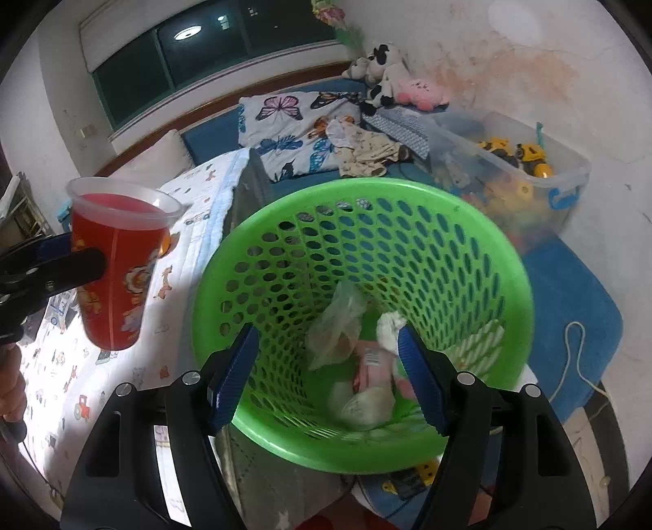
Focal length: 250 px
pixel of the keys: Not visible.
the spot at pixel column 371, row 239 or the green basket @ column 505, row 281 in front: green basket @ column 505, row 281
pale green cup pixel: Not visible.
the spot at pixel column 396, row 279/the spot at pixel column 274, row 313 closer to camera: spot at pixel column 274, row 313
depth to the spot at pixel column 376, row 400 (inches): 9.2
